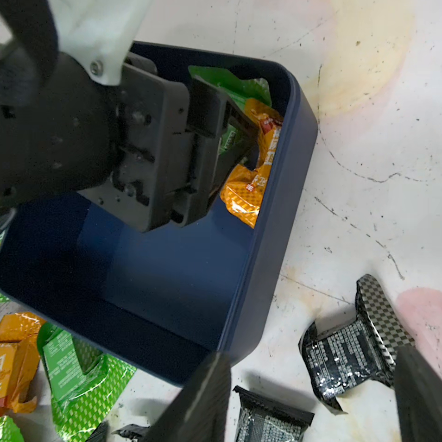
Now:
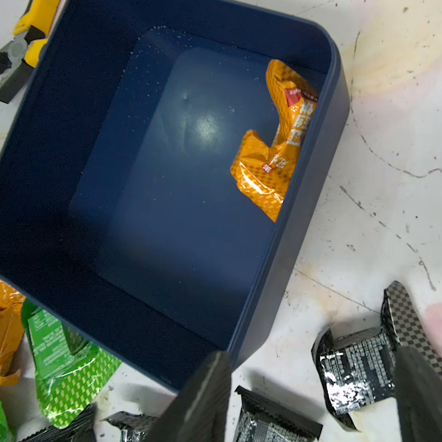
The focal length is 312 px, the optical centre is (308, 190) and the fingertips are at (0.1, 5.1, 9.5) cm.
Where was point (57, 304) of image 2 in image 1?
[71, 323]
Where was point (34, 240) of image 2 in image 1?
[48, 273]
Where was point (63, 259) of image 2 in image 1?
[74, 289]
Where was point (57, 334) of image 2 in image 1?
[70, 357]
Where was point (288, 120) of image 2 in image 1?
[264, 145]
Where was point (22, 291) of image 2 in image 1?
[40, 317]
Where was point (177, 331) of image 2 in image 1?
[178, 341]
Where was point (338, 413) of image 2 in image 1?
[326, 397]
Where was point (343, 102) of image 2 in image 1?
[309, 124]
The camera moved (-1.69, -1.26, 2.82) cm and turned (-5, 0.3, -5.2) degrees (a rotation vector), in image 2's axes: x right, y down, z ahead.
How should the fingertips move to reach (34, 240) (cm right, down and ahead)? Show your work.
Match in image 1: (48, 273)
Lens distortion: small, but non-square pixels can throw off triangulation
Depth ≈ 22.3 cm
Right of the camera ≈ -19.6 cm
Down from the camera ≈ 3.4 cm
Offset = (right, down, depth) - fingertips = (-19.6, 3.4, 22.3) - (0.1, 5.1, 9.5) = (-19.7, -1.7, 12.8) cm
Between the fingers? no
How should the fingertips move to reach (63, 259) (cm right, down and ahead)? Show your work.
Match in image 1: (74, 289)
Lens distortion: small, but non-square pixels can throw off triangulation
Depth ≈ 23.4 cm
Right of the camera ≈ -18.4 cm
Down from the camera ≈ 4.8 cm
Offset = (right, down, depth) - fingertips = (-18.4, 4.8, 23.4) - (0.1, 5.1, 9.5) = (-18.5, -0.3, 13.9) cm
Between the fingers? no
